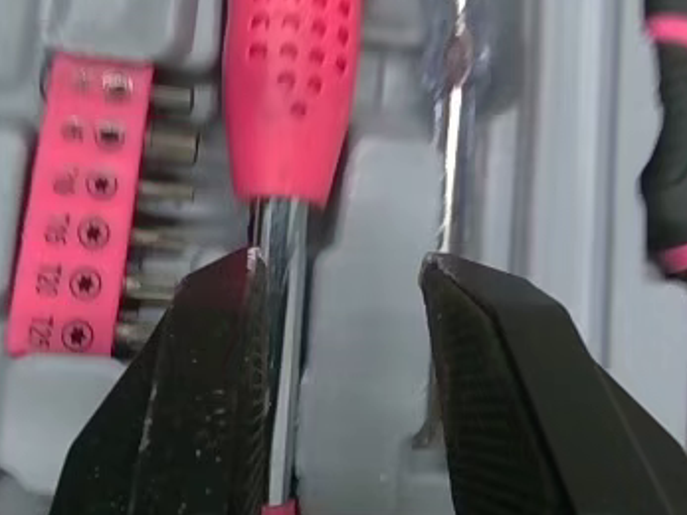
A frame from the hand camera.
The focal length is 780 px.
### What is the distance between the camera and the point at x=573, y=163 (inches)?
About 5.1 in.

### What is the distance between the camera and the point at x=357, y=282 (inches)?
About 4.8 in.

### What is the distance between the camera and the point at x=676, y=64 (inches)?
About 5.4 in.

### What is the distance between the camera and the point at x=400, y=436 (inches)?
About 4.8 in.

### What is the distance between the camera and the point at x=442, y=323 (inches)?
About 3.7 in.

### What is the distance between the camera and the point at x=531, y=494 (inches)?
About 2.6 in.

